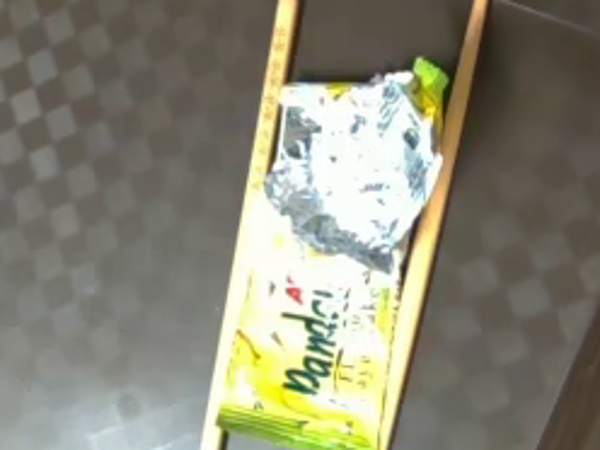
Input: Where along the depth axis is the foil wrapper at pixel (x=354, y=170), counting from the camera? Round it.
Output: About 0.27 m.
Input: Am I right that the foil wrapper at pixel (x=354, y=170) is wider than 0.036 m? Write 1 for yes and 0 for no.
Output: 1
